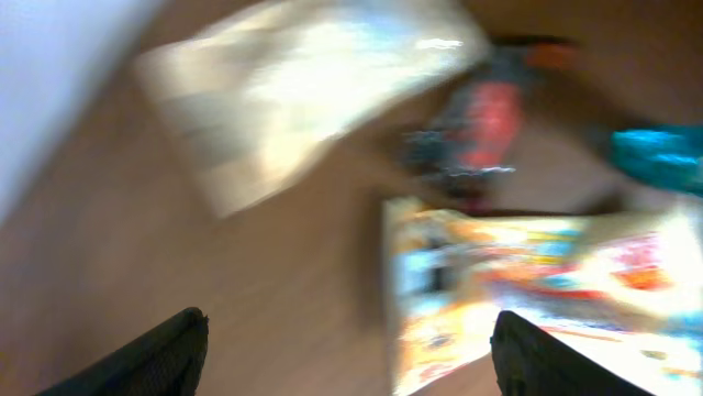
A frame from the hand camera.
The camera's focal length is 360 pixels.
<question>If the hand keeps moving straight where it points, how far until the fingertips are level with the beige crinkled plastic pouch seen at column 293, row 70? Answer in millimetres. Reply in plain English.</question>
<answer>The along-axis distance from the fingertips to the beige crinkled plastic pouch seen at column 293, row 70 works out to 223 mm.</answer>
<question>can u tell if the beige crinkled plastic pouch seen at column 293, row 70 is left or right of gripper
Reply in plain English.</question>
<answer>For alignment with the beige crinkled plastic pouch seen at column 293, row 70, the direction of travel is left.</answer>
